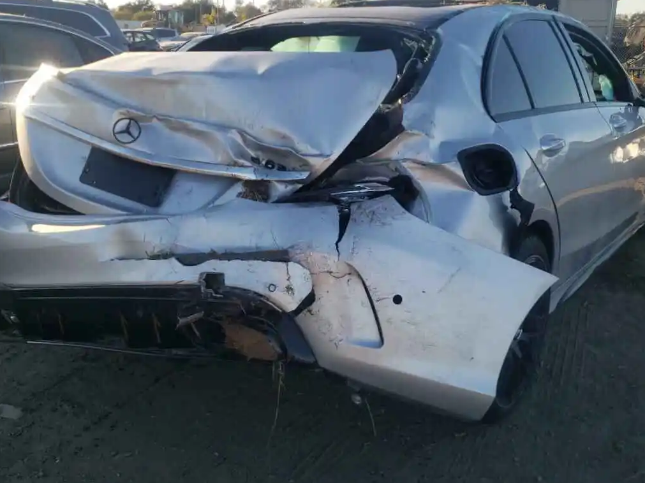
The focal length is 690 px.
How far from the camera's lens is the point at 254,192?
2412 millimetres

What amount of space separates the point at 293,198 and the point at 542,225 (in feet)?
4.02

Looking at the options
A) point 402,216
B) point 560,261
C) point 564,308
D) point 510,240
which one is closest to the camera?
point 402,216

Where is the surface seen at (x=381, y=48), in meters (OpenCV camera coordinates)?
(0.26, -0.86, 3.07)

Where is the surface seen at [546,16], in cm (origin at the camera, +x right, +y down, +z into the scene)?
(122, -122, 378)

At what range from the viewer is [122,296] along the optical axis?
93.0 inches

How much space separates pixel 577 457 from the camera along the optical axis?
2.72m

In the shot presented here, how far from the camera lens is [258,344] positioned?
2343mm

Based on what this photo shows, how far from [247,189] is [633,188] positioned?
2.87 meters

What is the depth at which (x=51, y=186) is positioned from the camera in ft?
8.74

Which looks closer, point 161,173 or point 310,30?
point 161,173

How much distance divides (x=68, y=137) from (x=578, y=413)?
2409mm

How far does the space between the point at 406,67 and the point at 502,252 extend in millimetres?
817

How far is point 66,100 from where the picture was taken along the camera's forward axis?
2667 millimetres

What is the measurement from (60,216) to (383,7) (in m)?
1.91

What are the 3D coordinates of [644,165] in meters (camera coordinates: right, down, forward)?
(2.03, -0.48, 4.38)

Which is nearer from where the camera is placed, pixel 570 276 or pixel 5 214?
pixel 5 214

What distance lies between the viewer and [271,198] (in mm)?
2396

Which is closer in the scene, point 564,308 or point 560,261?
point 560,261

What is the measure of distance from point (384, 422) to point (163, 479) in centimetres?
94

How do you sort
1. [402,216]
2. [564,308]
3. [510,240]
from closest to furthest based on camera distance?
1. [402,216]
2. [510,240]
3. [564,308]

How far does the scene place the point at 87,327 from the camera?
2529 millimetres

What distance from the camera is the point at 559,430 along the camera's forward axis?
290 cm
